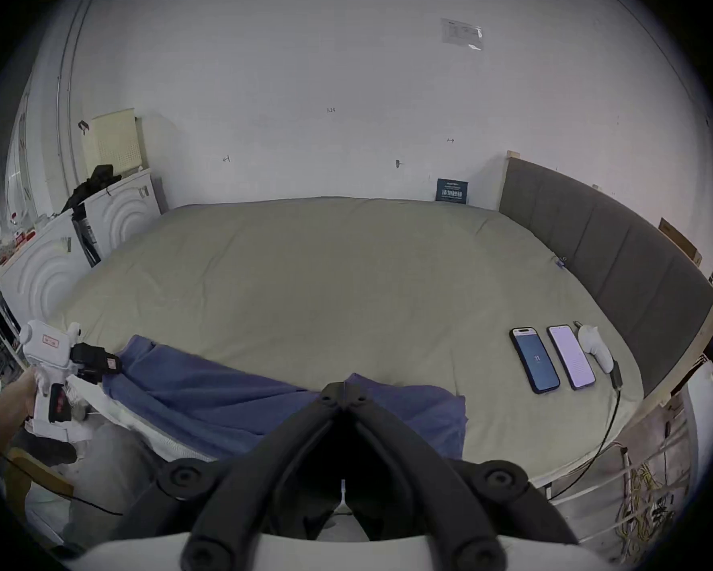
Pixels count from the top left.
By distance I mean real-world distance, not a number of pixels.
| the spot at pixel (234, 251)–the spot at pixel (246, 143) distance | 80.5 cm |
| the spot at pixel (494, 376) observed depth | 33.0 cm |
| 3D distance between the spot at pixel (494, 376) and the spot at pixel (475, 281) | 27.0 cm |
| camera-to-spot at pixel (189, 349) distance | 35.2 cm |
